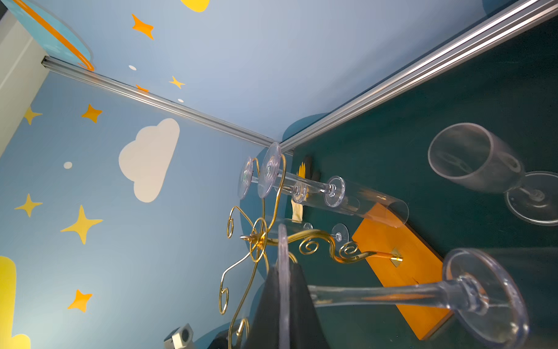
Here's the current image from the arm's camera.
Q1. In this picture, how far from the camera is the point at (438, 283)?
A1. 0.133 meters

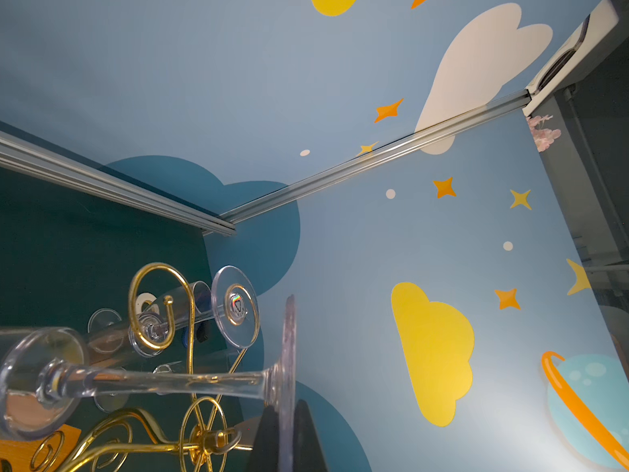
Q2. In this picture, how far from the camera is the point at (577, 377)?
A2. 0.682 meters

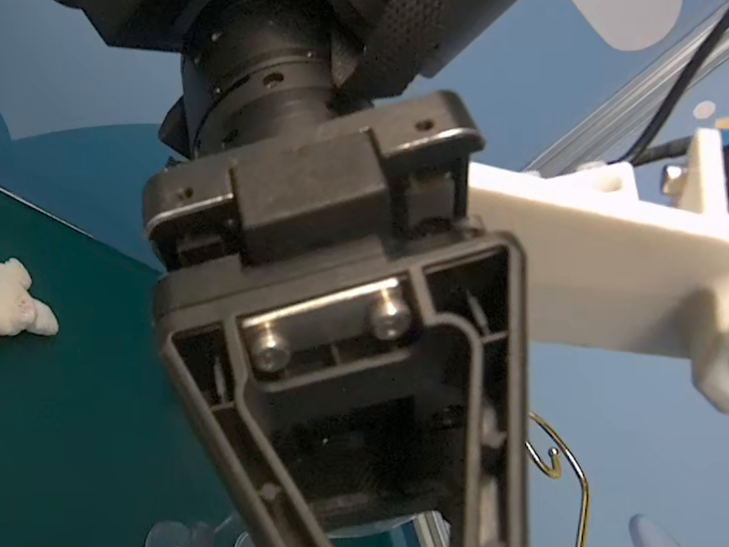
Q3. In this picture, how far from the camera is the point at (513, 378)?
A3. 0.132 meters

